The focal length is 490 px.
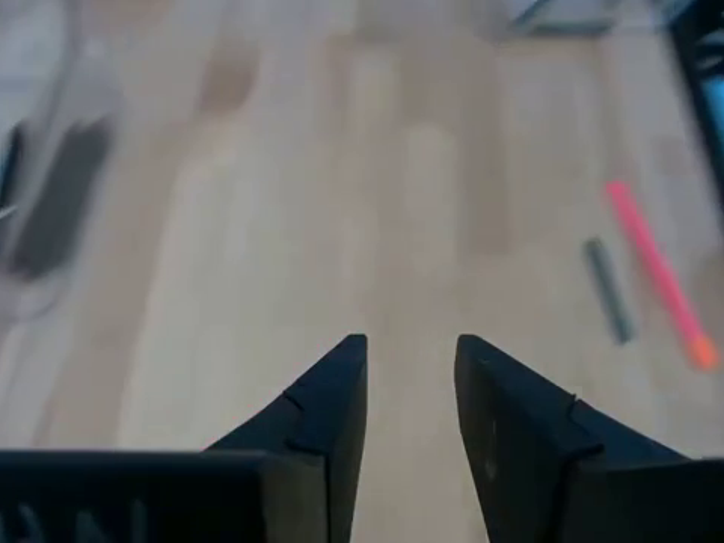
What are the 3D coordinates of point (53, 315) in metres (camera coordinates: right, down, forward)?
(-0.229, 0.033, 0.363)

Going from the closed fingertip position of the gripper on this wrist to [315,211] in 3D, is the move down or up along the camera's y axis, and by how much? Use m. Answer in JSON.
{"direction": "up", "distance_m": 0.070}

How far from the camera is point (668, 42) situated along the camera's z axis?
1.689 feet

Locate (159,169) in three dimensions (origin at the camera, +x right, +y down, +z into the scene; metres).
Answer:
(-0.174, -0.087, 0.421)

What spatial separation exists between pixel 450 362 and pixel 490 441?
280 mm

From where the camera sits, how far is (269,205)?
1.344 ft

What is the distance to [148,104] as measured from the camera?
451mm

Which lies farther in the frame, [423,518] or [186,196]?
[186,196]

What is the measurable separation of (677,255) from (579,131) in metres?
0.143

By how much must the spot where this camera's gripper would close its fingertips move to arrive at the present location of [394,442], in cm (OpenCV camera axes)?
(1.1, 9.7, 22.3)

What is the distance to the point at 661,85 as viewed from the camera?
0.488 meters

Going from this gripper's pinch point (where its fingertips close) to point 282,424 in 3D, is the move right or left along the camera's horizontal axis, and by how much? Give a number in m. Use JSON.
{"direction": "left", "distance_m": 0.023}

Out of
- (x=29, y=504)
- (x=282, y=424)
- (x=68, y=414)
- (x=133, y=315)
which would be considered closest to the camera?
(x=29, y=504)

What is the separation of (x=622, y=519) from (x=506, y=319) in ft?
1.108

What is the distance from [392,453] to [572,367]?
148 mm

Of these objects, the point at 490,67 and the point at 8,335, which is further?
the point at 490,67

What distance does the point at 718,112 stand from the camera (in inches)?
18.67

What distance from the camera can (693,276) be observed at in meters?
0.396

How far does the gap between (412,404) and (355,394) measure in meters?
0.280

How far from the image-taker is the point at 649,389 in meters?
0.354

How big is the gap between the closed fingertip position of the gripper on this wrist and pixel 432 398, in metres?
0.250

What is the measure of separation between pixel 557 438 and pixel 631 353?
355 mm

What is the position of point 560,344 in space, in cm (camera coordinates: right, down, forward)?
(15.1, 5.6, 36.6)

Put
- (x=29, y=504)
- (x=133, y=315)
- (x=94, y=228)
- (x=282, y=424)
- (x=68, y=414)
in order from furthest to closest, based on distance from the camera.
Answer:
(x=94, y=228) > (x=133, y=315) > (x=68, y=414) > (x=282, y=424) > (x=29, y=504)

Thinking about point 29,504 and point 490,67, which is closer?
point 29,504

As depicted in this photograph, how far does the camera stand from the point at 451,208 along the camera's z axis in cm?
41.4

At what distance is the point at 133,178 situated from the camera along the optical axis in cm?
41.7
